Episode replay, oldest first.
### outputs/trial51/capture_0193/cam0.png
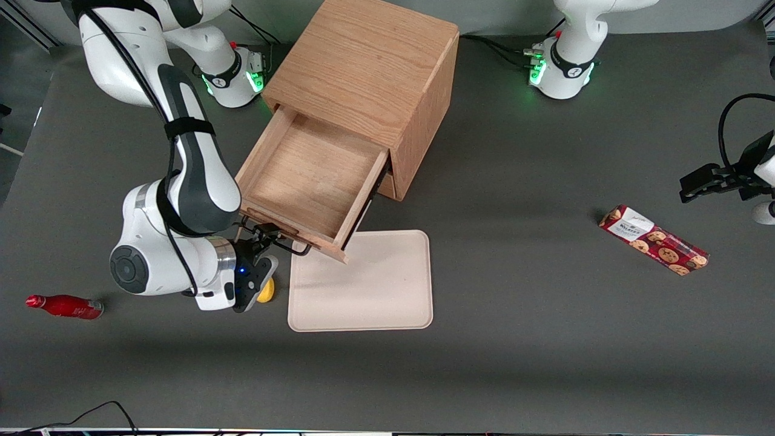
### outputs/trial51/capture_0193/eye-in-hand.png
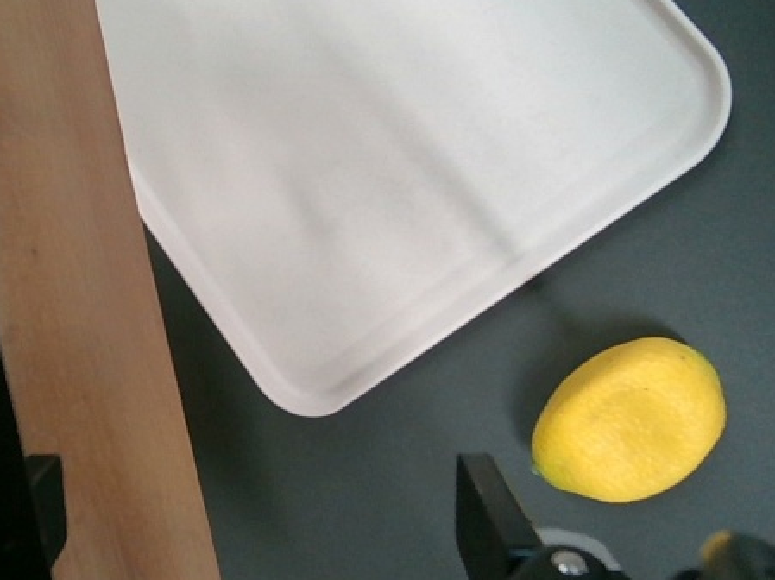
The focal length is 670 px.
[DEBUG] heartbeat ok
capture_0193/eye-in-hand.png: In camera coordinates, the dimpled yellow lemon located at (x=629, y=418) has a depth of 27.0 cm.
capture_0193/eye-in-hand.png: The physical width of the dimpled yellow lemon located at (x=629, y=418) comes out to 8.1 cm.
